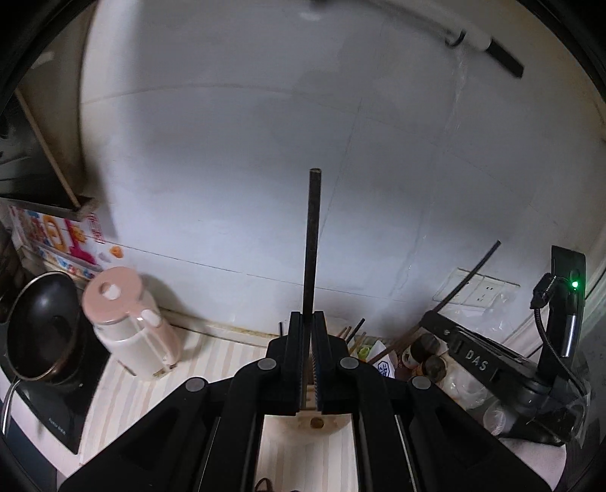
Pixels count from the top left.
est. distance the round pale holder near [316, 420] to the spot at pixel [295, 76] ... 0.39 m
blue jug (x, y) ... not in frame
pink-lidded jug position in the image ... [128, 322]
